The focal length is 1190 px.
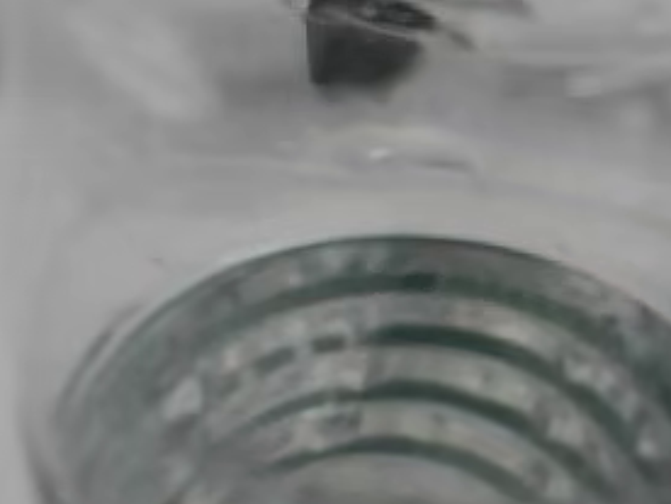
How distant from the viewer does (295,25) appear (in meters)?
0.371

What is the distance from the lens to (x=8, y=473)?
19.9 cm

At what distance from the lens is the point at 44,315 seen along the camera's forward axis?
239 mm

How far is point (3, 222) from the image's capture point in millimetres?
262
